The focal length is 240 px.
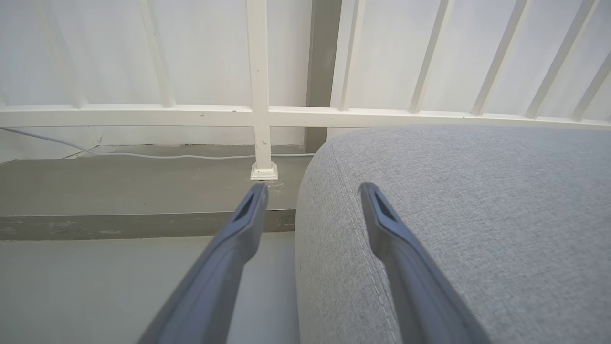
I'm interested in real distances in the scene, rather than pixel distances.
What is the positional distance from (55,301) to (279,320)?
414mm

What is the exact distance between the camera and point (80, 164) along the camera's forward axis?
25.10 inches

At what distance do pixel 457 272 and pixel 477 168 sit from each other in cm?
10.8

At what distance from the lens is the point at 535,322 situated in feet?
0.325

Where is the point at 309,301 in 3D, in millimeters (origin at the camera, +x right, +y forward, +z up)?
(4, 203, -114)

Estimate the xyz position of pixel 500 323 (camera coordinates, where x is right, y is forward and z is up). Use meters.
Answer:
(0.090, 0.102, -0.070)

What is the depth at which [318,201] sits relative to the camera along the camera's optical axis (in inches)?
9.49

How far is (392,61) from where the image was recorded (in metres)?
0.741

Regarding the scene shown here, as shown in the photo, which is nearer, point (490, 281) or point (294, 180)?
point (490, 281)

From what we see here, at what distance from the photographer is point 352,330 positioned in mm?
137

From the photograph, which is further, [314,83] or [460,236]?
[314,83]

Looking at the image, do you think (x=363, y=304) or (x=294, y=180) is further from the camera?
(x=294, y=180)

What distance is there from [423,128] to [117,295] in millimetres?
585

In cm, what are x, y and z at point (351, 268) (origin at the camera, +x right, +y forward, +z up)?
(3.2, 16.0, -6.6)

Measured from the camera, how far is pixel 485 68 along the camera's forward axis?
2.545 ft

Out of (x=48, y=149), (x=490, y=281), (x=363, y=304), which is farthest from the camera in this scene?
(x=48, y=149)

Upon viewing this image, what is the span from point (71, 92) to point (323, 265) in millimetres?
633

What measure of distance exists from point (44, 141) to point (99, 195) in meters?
0.340

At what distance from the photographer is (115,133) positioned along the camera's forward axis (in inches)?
29.84

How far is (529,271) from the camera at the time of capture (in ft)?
0.386

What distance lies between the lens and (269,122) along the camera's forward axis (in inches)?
21.84

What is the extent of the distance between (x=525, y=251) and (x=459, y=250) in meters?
0.034

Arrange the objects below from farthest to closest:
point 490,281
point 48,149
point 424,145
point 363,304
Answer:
1. point 48,149
2. point 424,145
3. point 363,304
4. point 490,281
